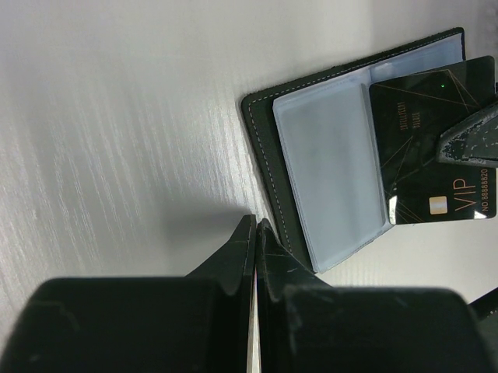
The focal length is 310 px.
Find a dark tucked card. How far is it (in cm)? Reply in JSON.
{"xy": [415, 106], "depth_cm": 15.5}
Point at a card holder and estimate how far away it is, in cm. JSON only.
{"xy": [310, 126], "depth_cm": 14.9}
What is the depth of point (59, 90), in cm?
10.8
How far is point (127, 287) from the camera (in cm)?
3.4
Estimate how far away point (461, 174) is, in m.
0.155
